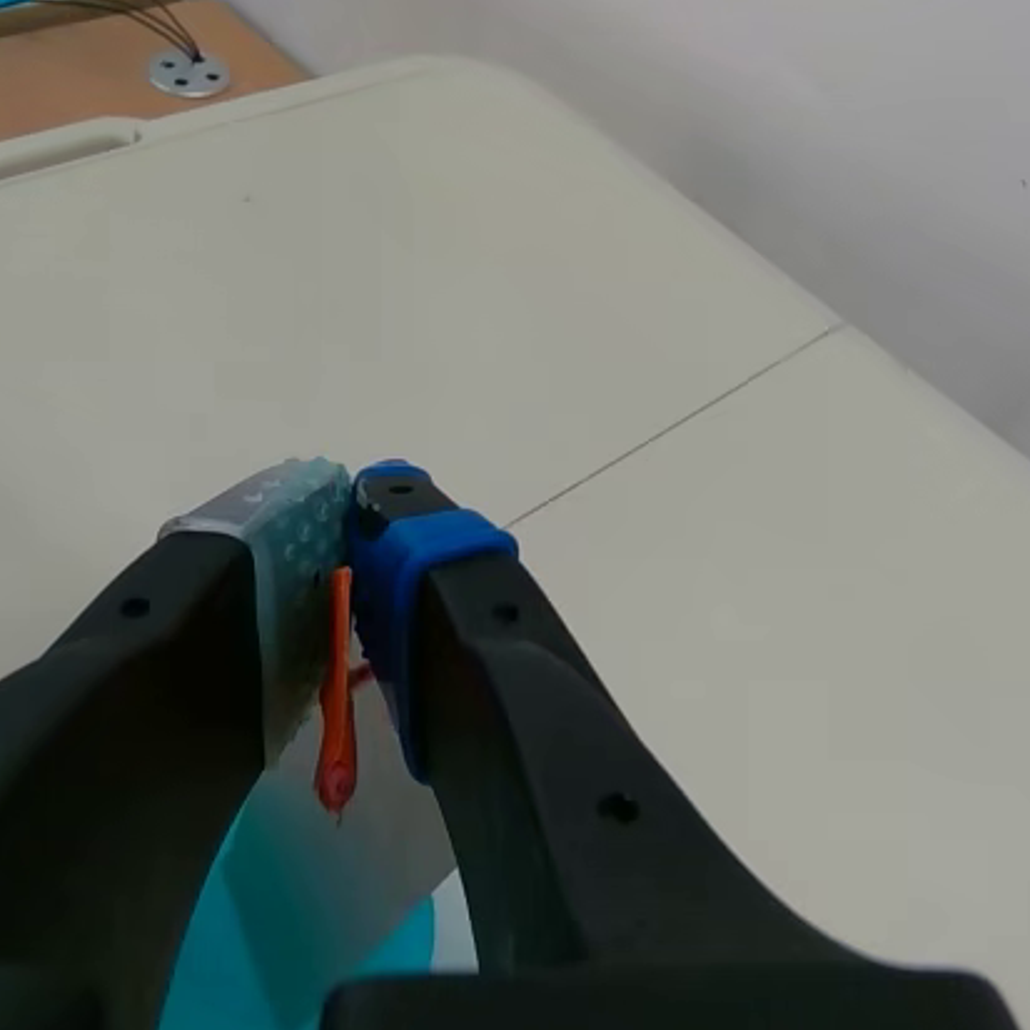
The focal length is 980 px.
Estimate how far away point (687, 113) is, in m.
0.629
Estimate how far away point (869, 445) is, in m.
0.406
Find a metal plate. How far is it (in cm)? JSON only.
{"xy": [175, 76], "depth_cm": 86.6}
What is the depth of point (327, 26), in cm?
85.8
